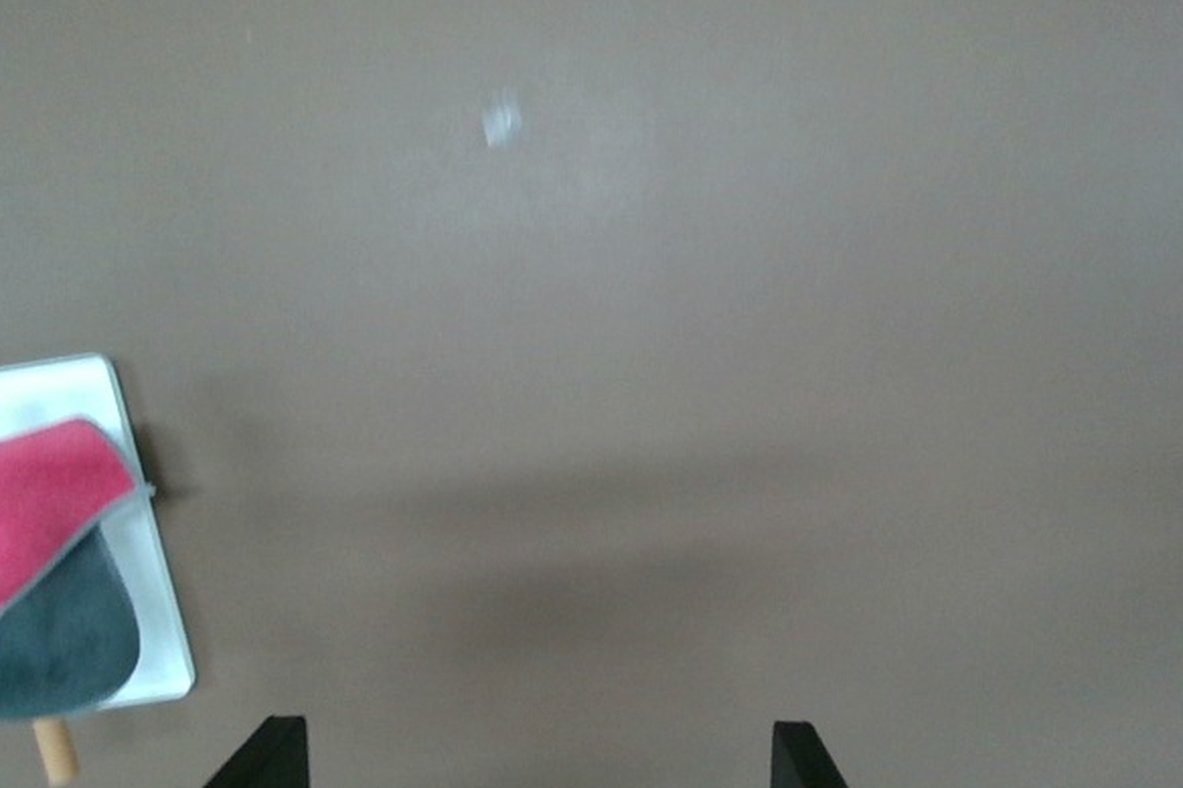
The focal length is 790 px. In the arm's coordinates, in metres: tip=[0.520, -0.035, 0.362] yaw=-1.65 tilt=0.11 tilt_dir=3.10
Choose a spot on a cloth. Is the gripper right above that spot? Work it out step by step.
Cloth: pixel (21, 531)
Going straight down, the gripper lands at: (576, 420)
Error right in the image ≈ -0.304 m
Error up in the image ≈ -0.037 m
Image right, in the arm's axes = (cos(yaw), sin(yaw)) = (cos(-1.65), sin(-1.65)) = (-0.079, -0.997)
Image up, in the arm's axes = (-sin(yaw), cos(yaw)) = (0.997, -0.079)
Move = error right · image right + error up · image up = -0.304 · (-0.079, -0.997) + (-0.037) · (0.997, -0.079) = (-0.013, 0.306) m
Goal = tip + move = (0.520, -0.035) + (-0.013, 0.306) = (0.507, 0.271) m
Distance to move = √((-0.013)² + 0.306²) = 0.306 m
Lined up (within 0.02 m)? 0.306 ≥ 0.02, so no
